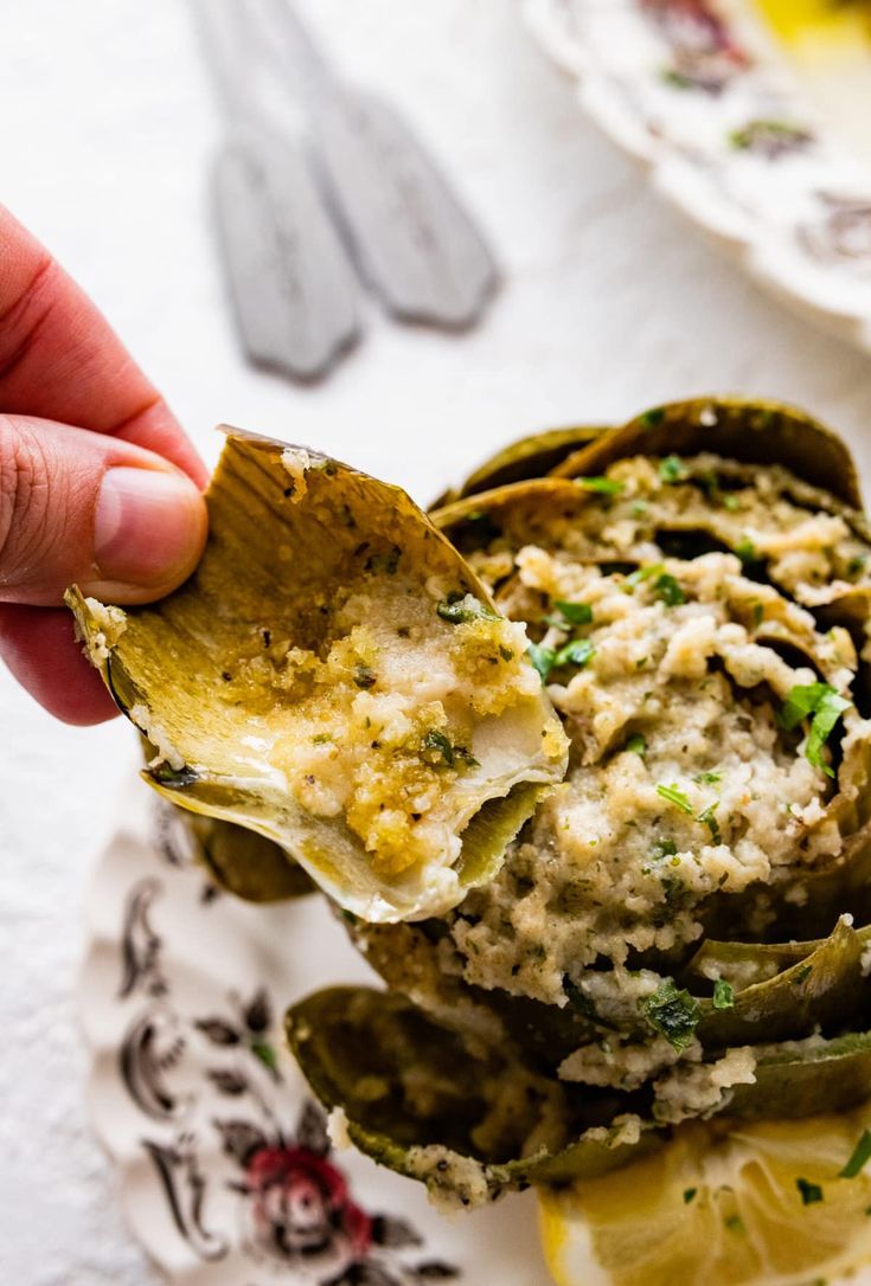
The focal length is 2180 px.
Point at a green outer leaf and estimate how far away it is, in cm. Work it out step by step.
Pixel: (290, 604)
Edges: (206, 496), (453, 901)
Apparent size = sqrt((453 - 206)**2 + (901 - 496)**2) = 474 px
Real size ~ 5.4 cm
Depth = focal length * real size / apparent size = 2180 * 5.4 / 474 = 24.8 cm
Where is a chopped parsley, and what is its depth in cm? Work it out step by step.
Pixel: (819, 715)
Edges: (811, 683), (826, 776)
Apparent size = sqrt((826 - 811)**2 + (776 - 683)**2) = 94 px
Real size ~ 1.1 cm
Depth = focal length * real size / apparent size = 2180 * 1.1 / 94 = 25.5 cm
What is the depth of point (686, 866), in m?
0.25
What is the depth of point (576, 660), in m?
0.26
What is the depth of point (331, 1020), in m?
0.28
